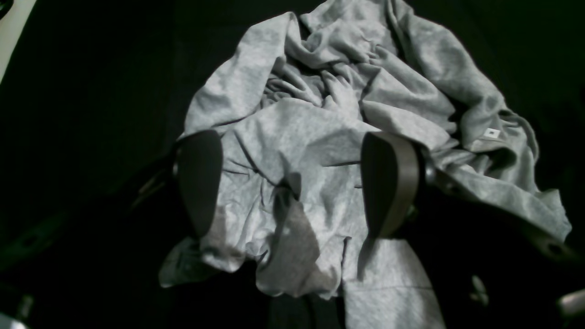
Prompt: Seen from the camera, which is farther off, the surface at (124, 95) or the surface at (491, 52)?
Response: the surface at (491, 52)

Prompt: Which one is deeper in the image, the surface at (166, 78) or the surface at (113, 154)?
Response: the surface at (166, 78)

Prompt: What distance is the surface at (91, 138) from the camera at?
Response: about 27.6cm

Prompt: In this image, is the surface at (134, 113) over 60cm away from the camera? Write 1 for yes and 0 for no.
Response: 0

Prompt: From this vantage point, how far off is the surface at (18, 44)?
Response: about 31.5cm

